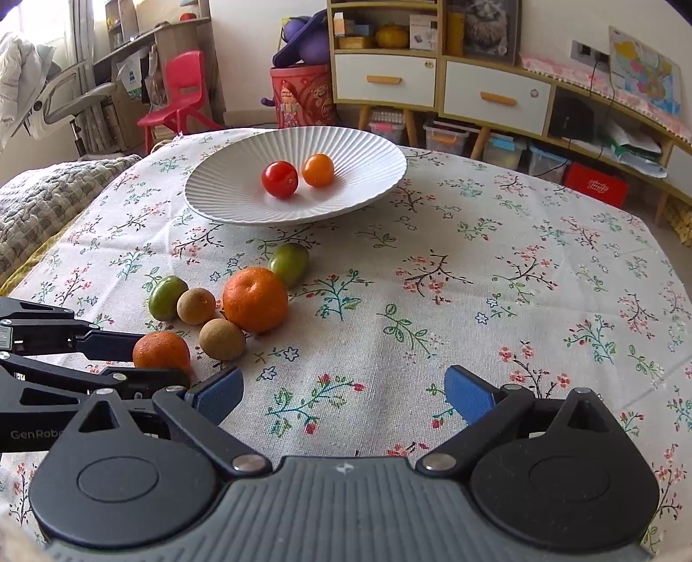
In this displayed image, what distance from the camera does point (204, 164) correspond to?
29.5cm

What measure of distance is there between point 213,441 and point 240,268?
0.639 ft

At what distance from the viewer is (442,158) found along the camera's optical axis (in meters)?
0.375

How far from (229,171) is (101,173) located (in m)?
0.287

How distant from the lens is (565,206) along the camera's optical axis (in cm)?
31.1

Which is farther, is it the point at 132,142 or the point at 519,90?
the point at 132,142

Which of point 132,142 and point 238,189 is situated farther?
point 132,142

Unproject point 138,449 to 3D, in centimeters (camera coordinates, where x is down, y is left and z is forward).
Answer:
(3.3, 4.3, 5.2)

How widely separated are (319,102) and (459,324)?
1.195 meters

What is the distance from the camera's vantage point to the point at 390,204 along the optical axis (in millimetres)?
295

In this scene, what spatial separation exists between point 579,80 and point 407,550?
4.081 ft

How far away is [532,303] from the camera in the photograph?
209 millimetres

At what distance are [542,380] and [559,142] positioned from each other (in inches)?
41.93

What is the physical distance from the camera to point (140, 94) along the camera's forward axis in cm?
131.9

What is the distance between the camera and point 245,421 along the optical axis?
156mm

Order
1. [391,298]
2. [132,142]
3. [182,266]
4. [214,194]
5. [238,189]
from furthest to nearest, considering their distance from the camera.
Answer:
[132,142] → [238,189] → [214,194] → [182,266] → [391,298]

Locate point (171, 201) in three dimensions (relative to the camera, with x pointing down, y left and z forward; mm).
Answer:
(-107, 197, 323)

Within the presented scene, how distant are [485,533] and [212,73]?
1935 millimetres

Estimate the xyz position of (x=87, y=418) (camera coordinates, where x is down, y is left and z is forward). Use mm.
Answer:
(32, 66, 59)

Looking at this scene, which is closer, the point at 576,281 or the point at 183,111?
the point at 576,281

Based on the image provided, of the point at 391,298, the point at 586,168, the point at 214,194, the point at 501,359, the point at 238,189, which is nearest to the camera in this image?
the point at 501,359

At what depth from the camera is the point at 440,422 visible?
0.513 ft

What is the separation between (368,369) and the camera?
0.177 meters
